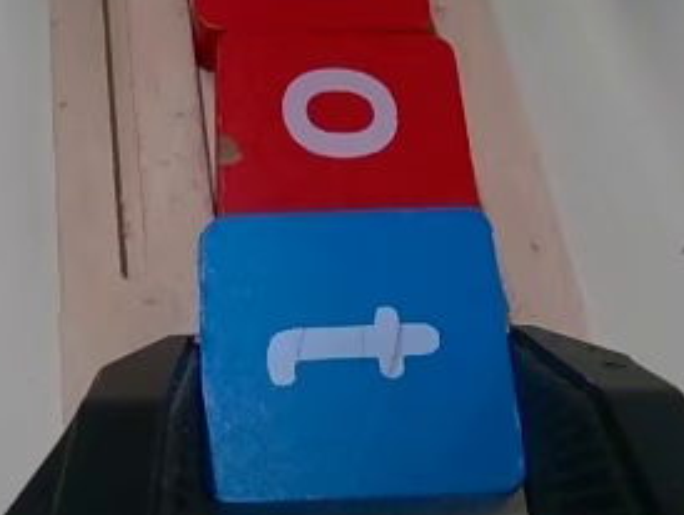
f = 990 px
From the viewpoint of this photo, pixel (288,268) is 9.7 cm away.
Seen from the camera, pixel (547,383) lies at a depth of 8.9 cm.
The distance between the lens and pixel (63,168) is 12.4 cm.
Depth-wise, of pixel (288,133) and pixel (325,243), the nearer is pixel (325,243).
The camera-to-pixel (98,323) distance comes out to 11.5 cm.
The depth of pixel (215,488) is 8.7 cm.
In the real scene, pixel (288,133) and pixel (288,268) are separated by 2.8 cm, point to point.
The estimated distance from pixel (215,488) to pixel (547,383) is 3.1 cm.
